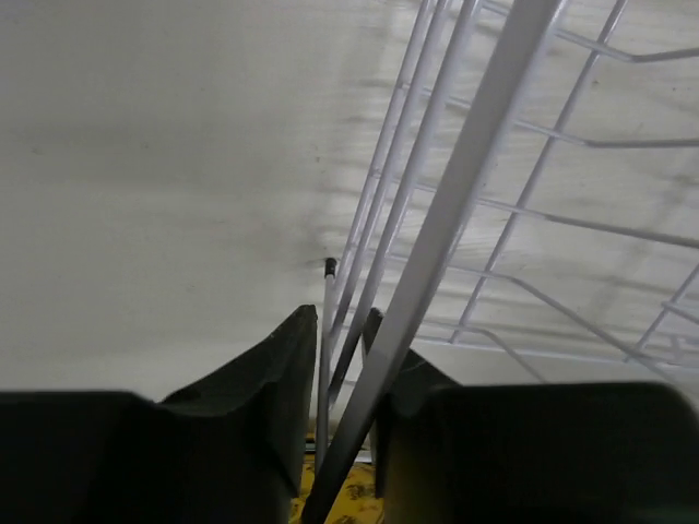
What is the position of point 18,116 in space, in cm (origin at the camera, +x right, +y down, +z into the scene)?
(-11.6, -5.3, 14.6)

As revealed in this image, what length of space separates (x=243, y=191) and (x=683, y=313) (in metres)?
0.270

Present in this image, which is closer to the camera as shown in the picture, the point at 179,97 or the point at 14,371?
the point at 179,97

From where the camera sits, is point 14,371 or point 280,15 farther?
point 14,371

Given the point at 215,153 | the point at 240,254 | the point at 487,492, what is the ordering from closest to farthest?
the point at 487,492, the point at 215,153, the point at 240,254

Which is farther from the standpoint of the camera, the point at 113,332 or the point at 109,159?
the point at 113,332

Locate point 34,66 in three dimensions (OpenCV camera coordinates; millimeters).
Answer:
(-105, -67, 139)

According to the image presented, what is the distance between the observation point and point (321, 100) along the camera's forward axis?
0.161m

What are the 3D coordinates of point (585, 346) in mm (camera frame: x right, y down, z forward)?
(144, 48, 262)

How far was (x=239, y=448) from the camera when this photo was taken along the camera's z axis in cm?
4.9

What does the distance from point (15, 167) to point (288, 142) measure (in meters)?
0.100

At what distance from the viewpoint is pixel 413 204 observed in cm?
19.0

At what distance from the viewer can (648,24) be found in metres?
0.165

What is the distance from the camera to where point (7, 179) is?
0.513 feet

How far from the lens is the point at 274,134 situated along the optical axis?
0.538 feet

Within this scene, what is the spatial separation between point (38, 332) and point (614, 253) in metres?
0.287

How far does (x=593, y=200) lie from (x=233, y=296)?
7.04 inches

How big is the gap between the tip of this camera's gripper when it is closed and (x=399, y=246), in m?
0.064

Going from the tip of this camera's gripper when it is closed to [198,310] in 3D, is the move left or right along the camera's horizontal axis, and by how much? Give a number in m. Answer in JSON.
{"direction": "left", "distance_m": 0.067}

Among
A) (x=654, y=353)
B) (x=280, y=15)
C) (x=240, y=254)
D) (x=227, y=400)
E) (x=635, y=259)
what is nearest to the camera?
(x=227, y=400)

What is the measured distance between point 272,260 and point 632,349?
0.228 meters

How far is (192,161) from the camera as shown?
0.164 meters

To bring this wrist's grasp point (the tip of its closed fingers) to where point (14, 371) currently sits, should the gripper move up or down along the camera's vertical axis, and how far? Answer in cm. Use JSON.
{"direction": "down", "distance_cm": 3.3}

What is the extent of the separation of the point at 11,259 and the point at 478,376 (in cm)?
24.3

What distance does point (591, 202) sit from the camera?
8.09 inches

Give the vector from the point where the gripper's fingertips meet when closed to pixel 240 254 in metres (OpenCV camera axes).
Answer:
(-0.044, -0.022, 0.040)

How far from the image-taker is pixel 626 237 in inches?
8.71
